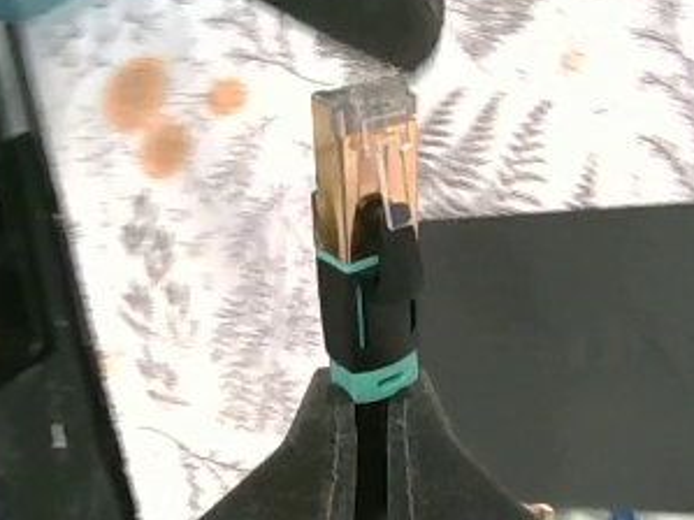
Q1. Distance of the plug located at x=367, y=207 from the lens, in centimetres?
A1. 11.5 cm.

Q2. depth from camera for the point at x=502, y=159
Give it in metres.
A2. 0.356 m.

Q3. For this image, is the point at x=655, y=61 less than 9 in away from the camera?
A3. No.

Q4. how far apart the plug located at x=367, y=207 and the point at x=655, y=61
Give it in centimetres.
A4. 26.1 cm.

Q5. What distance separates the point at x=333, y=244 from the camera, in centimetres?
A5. 11.9 cm.

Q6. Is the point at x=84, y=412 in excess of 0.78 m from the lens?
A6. No.

